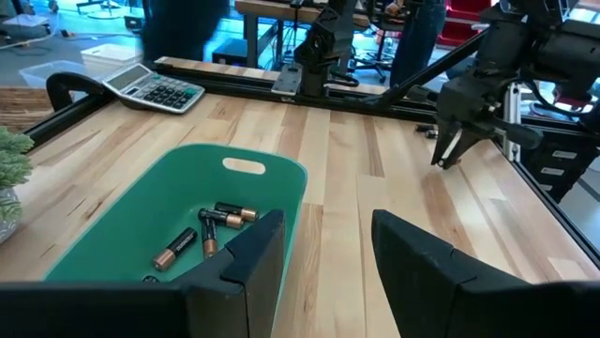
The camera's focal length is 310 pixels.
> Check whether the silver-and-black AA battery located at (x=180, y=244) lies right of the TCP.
no
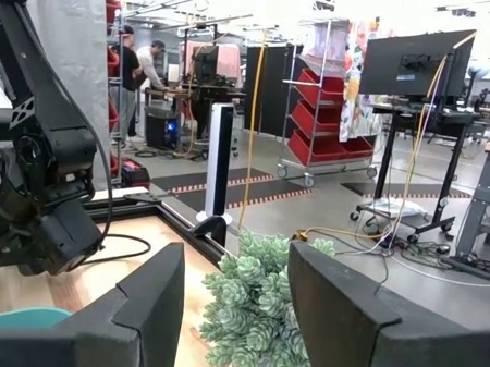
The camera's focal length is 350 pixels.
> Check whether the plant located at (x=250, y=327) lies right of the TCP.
yes
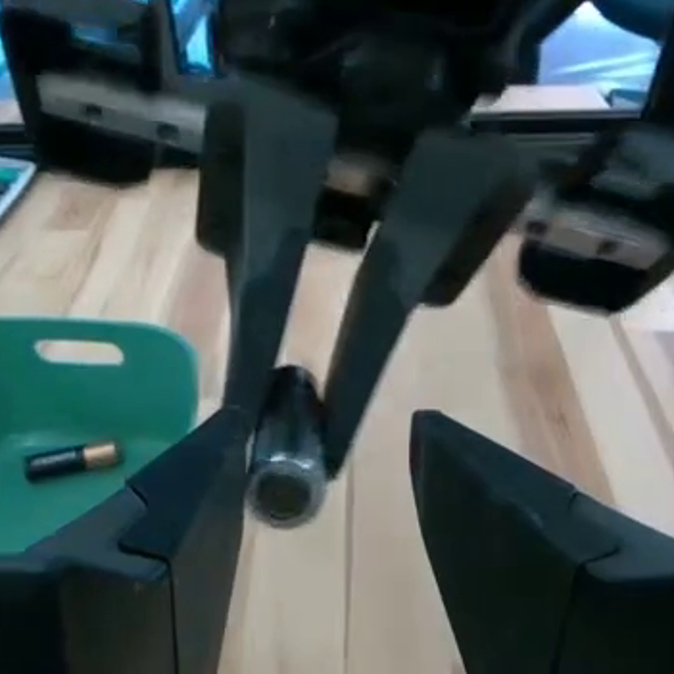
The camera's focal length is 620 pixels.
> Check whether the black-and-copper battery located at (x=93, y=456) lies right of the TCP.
no
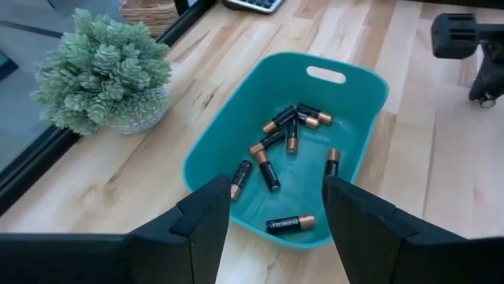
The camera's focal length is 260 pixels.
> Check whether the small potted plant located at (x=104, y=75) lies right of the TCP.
no
